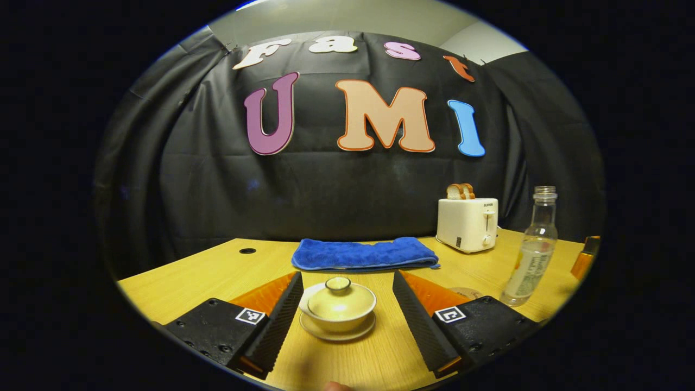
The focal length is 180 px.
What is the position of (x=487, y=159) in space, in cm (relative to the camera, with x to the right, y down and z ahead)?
(56.4, -17.8, 51.7)

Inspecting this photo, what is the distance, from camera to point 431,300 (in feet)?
0.284

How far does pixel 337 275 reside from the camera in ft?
1.054

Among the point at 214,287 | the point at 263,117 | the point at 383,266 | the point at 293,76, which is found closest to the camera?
the point at 214,287

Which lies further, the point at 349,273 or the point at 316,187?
the point at 316,187

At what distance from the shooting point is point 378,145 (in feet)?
1.686

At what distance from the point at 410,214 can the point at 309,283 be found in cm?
40.6

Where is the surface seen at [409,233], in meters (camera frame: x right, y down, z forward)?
(0.216, 0.138, 0.564)

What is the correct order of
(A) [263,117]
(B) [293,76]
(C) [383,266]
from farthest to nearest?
(A) [263,117]
(B) [293,76]
(C) [383,266]

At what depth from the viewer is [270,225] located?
1.833ft

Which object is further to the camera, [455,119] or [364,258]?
[455,119]

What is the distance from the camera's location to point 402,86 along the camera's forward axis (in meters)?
0.503

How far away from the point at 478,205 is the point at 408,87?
20.83 inches

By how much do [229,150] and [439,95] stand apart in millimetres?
851

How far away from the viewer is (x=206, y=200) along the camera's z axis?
0.495 meters

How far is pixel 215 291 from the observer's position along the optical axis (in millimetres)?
194

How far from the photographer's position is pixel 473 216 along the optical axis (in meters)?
0.338

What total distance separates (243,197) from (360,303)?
22.09 inches

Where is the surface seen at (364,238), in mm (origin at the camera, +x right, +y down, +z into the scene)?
(56, 150, 567)

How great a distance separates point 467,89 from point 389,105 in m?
0.482

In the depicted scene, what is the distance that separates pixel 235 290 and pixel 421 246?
16.43 inches

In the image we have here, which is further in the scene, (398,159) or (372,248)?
(398,159)

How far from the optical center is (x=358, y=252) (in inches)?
14.50
